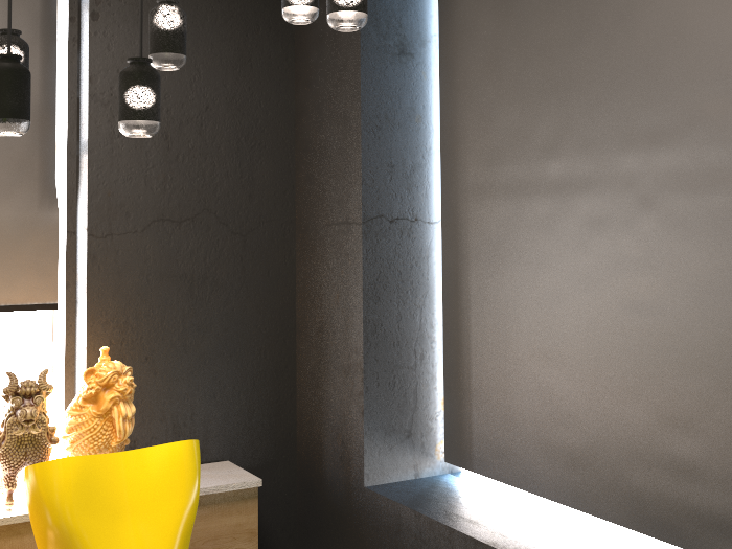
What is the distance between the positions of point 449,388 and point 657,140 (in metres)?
1.67

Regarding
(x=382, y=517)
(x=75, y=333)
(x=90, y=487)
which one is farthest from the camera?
(x=75, y=333)

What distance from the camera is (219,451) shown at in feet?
15.5

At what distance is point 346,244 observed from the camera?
4.45 metres

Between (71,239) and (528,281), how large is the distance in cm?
221

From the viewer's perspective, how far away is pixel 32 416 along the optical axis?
3785 millimetres

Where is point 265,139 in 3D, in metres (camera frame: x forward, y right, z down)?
(4.79, -0.53, -0.71)

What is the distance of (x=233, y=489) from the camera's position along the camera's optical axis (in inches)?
170

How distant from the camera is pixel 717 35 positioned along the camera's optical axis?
3118 mm

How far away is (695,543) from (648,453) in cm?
33

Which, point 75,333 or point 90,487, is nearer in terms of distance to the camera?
point 90,487

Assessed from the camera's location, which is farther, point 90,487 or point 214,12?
point 214,12

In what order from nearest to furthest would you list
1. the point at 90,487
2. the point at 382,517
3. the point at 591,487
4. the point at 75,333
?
the point at 90,487 < the point at 591,487 < the point at 382,517 < the point at 75,333

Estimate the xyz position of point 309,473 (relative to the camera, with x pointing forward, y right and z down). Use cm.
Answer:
(484, -29, 101)

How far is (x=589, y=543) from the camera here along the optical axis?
3.64 m

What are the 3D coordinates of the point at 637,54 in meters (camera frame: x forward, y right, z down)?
(3.42, 1.01, -0.81)

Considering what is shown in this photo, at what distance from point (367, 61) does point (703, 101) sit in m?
1.65

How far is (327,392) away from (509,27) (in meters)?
1.96

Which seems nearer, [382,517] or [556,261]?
[556,261]

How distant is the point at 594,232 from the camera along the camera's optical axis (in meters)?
3.65

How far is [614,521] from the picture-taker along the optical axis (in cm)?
365

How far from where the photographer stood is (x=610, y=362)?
3.62 meters

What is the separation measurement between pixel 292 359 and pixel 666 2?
8.57 ft
